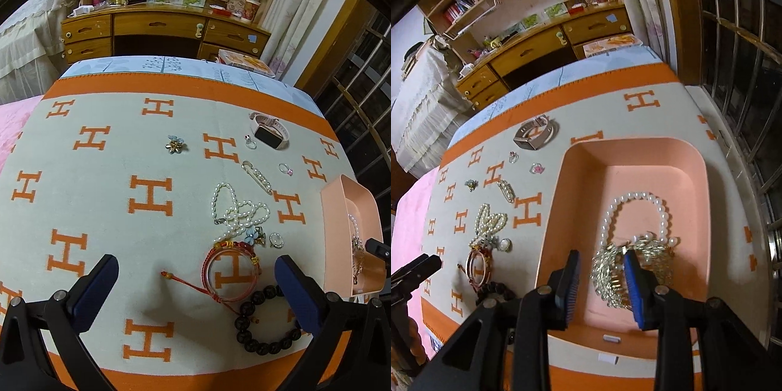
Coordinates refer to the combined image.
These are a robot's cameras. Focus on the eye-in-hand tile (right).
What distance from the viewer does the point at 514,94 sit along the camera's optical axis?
1.386 feet

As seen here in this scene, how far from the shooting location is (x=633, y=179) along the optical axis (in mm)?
189

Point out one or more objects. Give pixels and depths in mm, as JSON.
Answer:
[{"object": "pink tray", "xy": [631, 150], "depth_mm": 173}]

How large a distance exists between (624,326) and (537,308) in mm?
116

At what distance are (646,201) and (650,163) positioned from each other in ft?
0.139

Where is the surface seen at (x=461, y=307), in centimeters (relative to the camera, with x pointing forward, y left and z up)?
(21.4, 21.7, -18.2)

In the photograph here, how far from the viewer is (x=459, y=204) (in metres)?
0.308

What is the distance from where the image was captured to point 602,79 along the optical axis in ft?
0.962

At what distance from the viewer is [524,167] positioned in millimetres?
265

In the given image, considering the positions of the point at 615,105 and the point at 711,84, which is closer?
the point at 615,105

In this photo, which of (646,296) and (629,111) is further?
(629,111)

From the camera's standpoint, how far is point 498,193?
267 mm

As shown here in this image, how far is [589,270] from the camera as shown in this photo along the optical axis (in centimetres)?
16.7

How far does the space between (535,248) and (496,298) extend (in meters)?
0.094

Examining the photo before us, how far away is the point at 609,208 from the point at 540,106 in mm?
262

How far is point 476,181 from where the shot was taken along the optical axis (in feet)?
1.016

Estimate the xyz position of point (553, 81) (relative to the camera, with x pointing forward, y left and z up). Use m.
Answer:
(0.363, 0.080, 0.263)

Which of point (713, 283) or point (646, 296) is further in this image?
point (713, 283)
